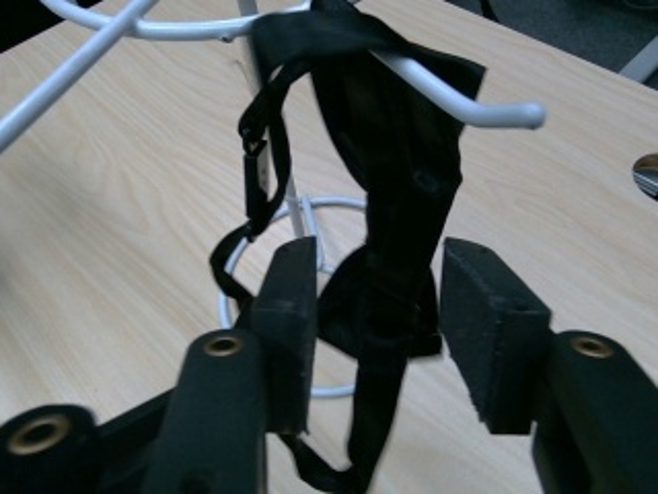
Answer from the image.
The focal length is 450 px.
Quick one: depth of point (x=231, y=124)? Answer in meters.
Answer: The camera is 0.369 m from point (x=231, y=124).
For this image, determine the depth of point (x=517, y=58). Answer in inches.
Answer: Point (x=517, y=58) sits about 15.1 in away.
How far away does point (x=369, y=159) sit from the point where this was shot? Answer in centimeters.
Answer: It's 8.4 cm away.
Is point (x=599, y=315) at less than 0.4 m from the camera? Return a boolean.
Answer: true
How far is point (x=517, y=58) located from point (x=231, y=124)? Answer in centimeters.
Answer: About 25.2 cm.
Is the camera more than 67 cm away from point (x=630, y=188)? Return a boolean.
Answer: false
